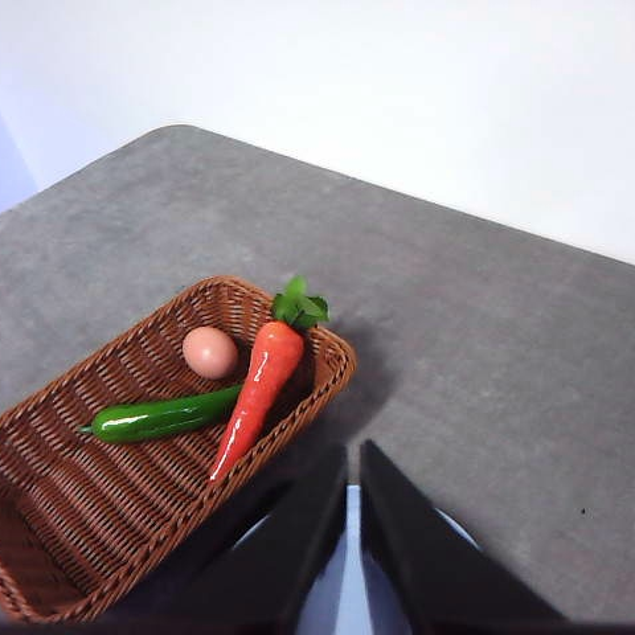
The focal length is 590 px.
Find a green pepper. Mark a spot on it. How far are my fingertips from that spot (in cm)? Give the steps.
Where the fingertips would meet: at (355, 458), depth ≈ 12.3 cm
Green pepper: at (126, 422), depth ≈ 47.9 cm
Ahead = object depth - fingertip depth = 47.9 - 12.3 = 35.6 cm
Right of the fingertips ≈ -18.0 cm
Down from the fingertips ≈ 5.6 cm
Straight-line distance = sqrt(ahead^2 + right^2 + down^2) = sqrt(35.6^2 + (-18.0)^2 + 5.6^2) = 40.3 cm
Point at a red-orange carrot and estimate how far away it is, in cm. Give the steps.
Pixel: (279, 344)
Opposite edges: (217, 452), (307, 297)
Span in the image = sqrt((307 - 217)^2 + (452 - 297)^2) = 179 px
True span ≈ 14.1 cm
Depth = focal length * true span / span in the image = 590 * 14.1 / 179 = 46.5 cm
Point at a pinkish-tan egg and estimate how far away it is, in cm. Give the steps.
Pixel: (209, 349)
Opposite edges: (183, 353), (237, 353)
Span in the image = 237 - 183 = 54 px
True span ≈ 4.8 cm
Depth = focal length * true span / span in the image = 590 * 4.8 / 54 = 52.4 cm
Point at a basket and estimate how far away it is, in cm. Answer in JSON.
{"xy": [62, 516], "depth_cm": 46.0}
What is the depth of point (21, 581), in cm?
38.1
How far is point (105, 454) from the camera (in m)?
0.50
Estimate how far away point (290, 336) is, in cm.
49.1
